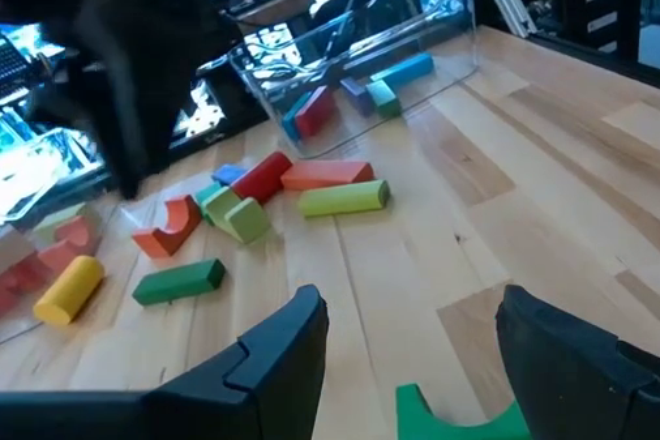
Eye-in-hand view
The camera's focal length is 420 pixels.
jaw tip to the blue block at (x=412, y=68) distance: 386 mm
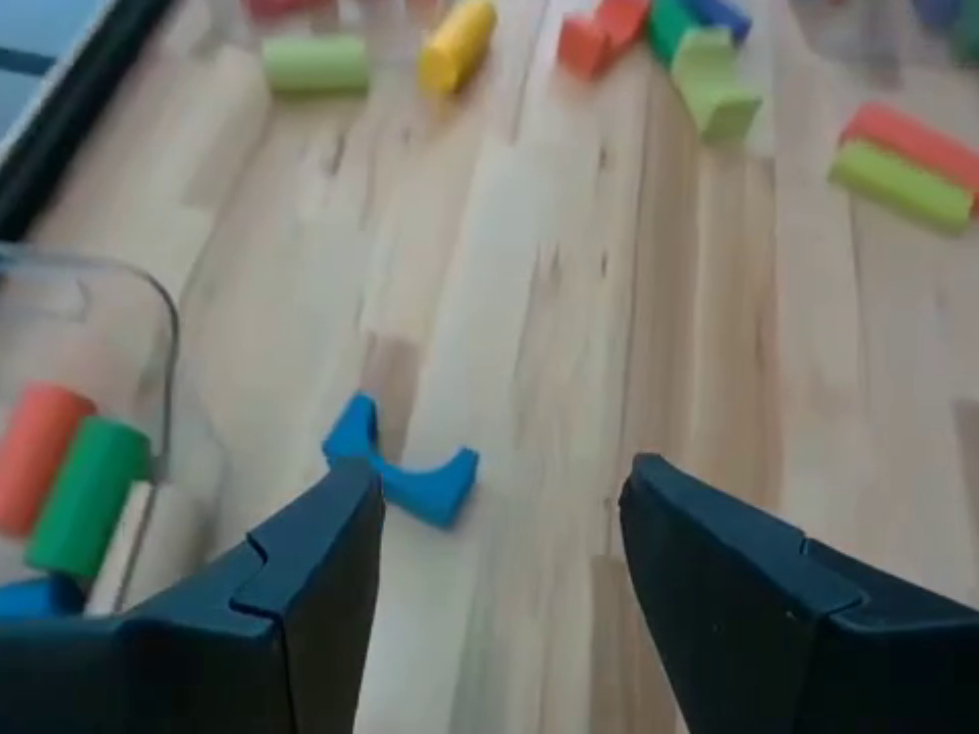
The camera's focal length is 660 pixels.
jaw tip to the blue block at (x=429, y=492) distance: 161 mm
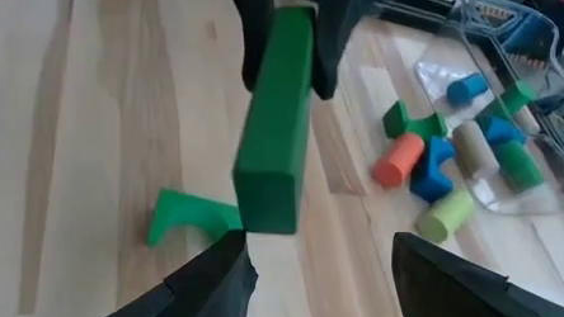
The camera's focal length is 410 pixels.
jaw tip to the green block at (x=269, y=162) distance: 33 mm
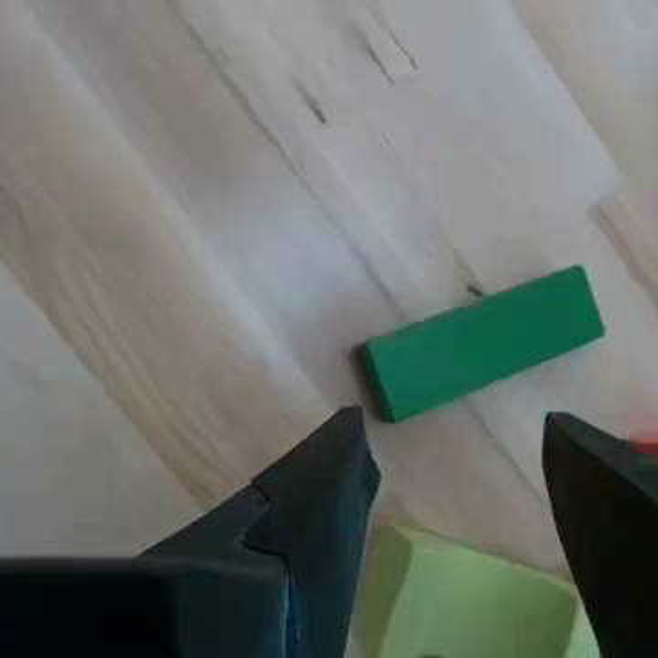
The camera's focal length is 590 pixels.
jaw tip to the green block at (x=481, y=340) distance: 64 mm
